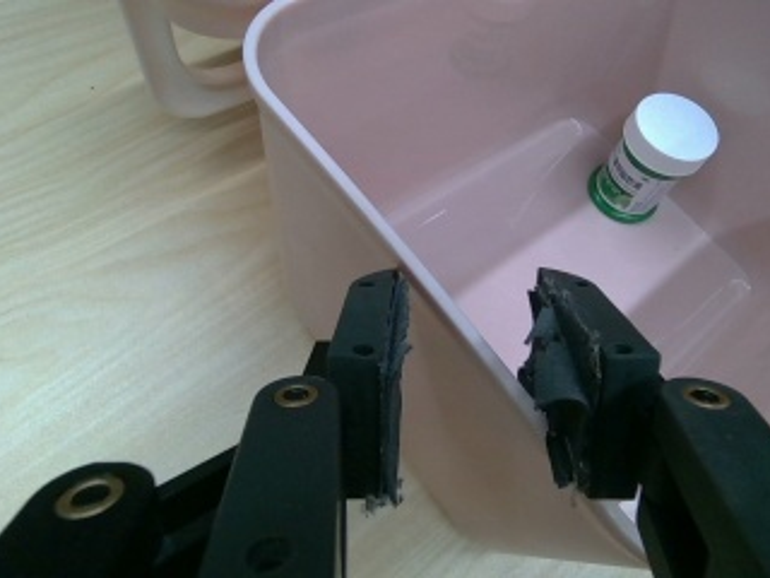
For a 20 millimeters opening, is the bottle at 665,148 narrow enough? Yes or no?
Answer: no
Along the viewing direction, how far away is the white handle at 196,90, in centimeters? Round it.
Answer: 23
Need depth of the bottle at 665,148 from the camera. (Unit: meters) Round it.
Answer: 0.23
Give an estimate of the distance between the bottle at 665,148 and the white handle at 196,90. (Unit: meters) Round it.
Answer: 0.21
